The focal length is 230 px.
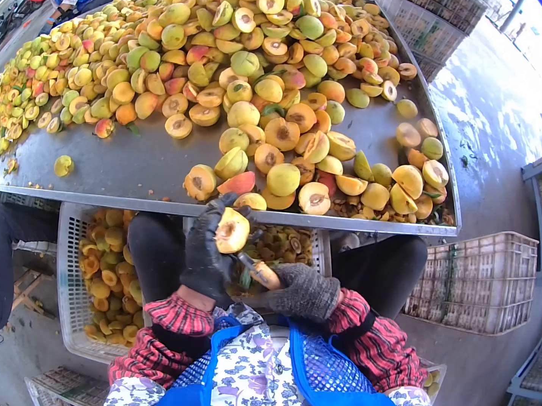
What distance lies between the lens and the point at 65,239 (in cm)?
53.3

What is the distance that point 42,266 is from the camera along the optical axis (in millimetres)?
676

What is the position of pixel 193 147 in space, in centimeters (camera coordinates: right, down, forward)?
(-17.0, -12.4, 48.8)

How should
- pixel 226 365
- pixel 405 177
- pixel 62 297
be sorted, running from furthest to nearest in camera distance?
pixel 62 297, pixel 405 177, pixel 226 365

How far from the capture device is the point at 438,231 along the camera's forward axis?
415 millimetres

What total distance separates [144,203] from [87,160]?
0.867 ft

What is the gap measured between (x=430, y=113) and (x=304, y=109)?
1.334 feet

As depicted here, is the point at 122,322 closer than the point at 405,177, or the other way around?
the point at 405,177

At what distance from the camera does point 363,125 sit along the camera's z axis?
52.6cm

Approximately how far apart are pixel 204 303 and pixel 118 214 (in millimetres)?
481

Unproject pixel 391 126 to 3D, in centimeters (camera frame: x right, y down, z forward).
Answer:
(32.8, -20.5, 54.2)

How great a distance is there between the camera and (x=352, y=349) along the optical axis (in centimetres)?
27.8

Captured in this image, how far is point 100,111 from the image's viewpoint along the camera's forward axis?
45.6cm

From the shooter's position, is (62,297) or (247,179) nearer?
(247,179)

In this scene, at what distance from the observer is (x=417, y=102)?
576 mm

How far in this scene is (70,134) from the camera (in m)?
0.477

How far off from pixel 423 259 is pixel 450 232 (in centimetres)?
11.9

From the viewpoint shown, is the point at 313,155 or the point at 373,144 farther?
the point at 373,144

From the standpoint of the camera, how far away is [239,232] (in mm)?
334

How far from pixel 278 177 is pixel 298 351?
283 millimetres

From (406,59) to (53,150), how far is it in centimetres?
120.6

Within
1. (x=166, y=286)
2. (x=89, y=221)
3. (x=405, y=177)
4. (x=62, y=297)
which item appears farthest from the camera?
(x=89, y=221)

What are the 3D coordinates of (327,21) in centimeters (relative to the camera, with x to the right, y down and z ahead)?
(16.1, -47.3, 46.1)
